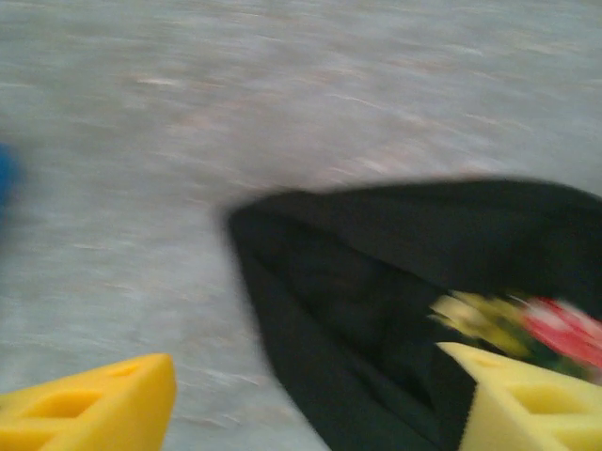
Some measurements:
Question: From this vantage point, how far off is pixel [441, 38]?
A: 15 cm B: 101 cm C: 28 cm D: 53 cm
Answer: C

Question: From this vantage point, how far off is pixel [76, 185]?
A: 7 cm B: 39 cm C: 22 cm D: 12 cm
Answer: C

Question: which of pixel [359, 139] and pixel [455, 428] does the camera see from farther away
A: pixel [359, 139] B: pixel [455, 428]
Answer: A

